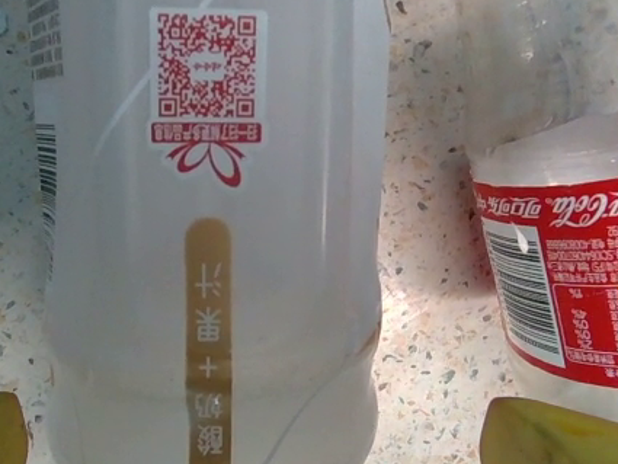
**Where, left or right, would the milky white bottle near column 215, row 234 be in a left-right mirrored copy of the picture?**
Right

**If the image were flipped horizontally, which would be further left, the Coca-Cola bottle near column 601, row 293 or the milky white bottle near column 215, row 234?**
The Coca-Cola bottle

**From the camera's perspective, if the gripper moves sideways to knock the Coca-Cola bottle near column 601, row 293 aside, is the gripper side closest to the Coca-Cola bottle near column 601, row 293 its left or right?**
Right

